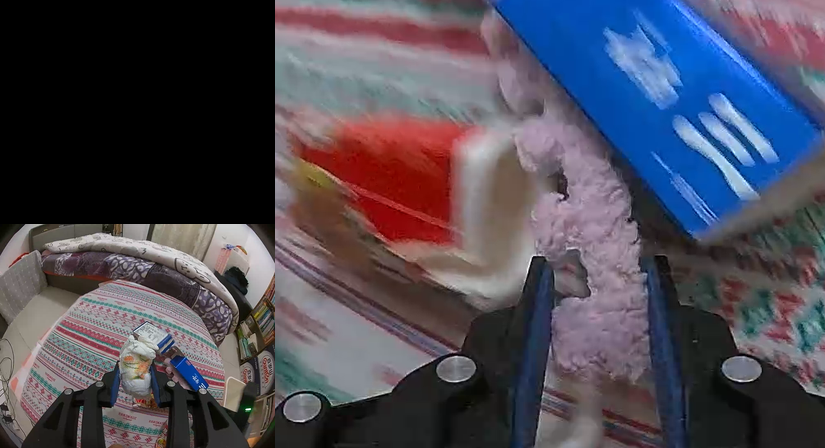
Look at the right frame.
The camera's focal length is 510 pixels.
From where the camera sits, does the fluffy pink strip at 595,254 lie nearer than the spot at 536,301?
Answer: no
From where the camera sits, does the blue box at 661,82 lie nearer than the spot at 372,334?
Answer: yes
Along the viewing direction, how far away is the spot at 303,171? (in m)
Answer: about 0.158 m
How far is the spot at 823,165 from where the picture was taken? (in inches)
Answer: about 5.1 in
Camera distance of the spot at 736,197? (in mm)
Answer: about 114 mm
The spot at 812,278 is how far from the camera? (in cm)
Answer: about 14.2 cm
